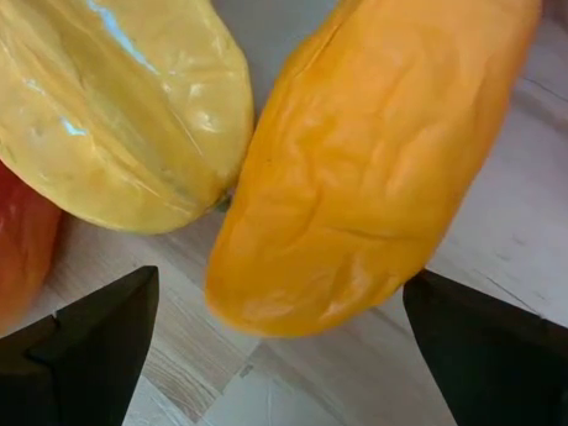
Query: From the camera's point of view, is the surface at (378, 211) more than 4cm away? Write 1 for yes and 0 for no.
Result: 1
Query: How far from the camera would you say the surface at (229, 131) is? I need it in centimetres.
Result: approx. 9.3cm
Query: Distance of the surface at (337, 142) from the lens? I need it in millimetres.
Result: approx. 80mm
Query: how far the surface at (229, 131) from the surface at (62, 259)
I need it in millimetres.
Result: approx. 111mm
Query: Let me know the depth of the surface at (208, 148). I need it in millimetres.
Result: approx. 92mm
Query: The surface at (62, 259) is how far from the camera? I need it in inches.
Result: approx. 6.3in
